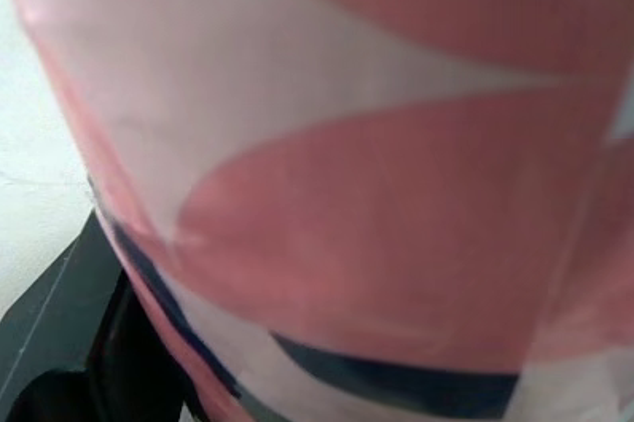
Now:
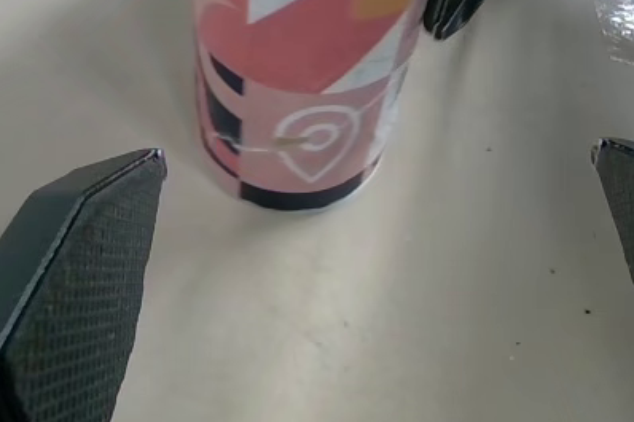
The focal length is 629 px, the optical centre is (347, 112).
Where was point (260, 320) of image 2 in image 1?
out of view
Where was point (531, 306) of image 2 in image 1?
out of view
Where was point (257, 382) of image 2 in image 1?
out of view
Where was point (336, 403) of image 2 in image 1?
out of view
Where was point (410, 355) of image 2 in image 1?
out of view
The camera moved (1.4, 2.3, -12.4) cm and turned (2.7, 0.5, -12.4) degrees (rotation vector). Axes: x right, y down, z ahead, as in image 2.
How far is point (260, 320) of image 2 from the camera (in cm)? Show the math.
In image 1: out of view, so can't triangulate
Depth ≈ 16.3 cm
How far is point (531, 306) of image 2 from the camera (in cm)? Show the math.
In image 1: out of view, so can't triangulate
Depth ≈ 18.1 cm
